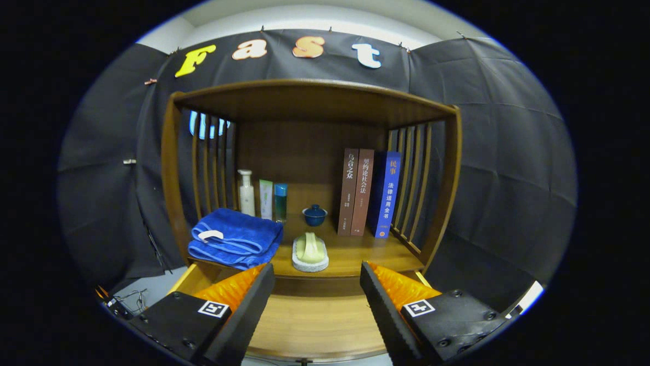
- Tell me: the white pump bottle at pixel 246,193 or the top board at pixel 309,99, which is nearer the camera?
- the top board
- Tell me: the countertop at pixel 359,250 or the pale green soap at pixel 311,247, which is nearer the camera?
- the pale green soap
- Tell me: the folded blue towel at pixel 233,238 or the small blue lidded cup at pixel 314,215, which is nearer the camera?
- the folded blue towel
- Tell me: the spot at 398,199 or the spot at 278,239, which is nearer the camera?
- the spot at 278,239
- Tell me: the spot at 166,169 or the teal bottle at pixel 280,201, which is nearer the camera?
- the spot at 166,169
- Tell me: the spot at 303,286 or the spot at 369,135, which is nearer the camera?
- the spot at 303,286
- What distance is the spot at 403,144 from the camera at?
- about 50.9 cm
